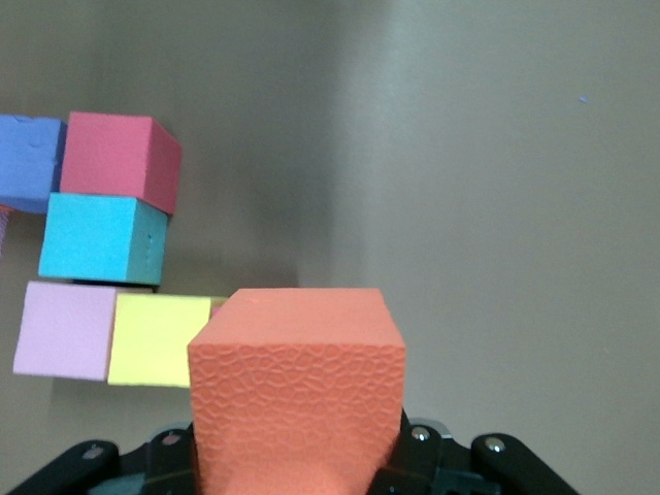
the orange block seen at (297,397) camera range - 10.6 cm
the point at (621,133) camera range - 34.4 cm
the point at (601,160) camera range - 34.1 cm
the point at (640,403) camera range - 32.0 cm
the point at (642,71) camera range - 35.1 cm
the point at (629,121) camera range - 34.6 cm
